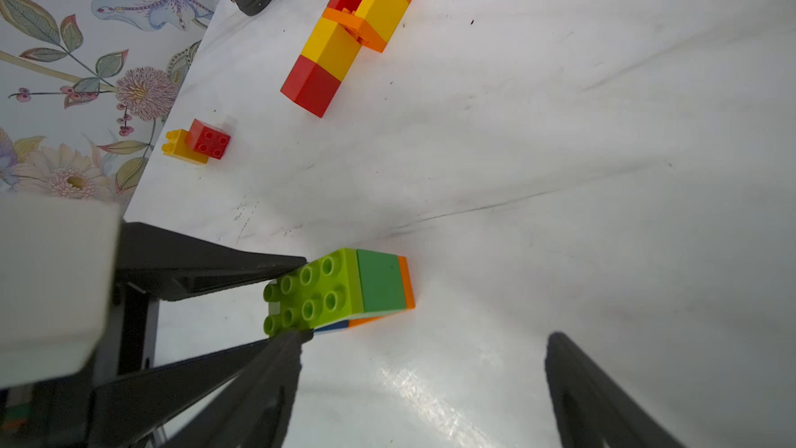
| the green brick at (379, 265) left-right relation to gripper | left |
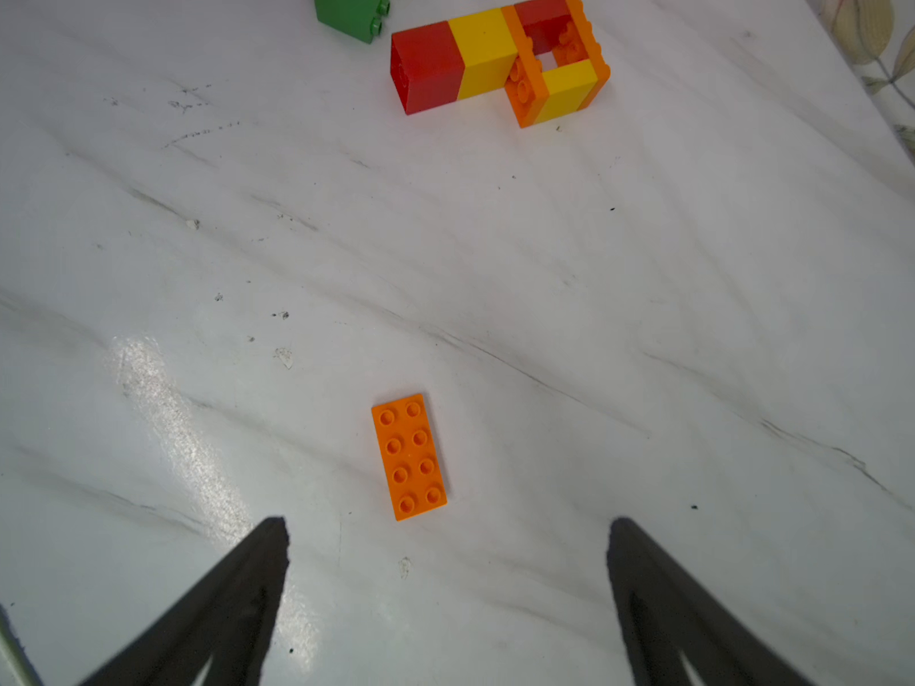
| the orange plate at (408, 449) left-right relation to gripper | left |
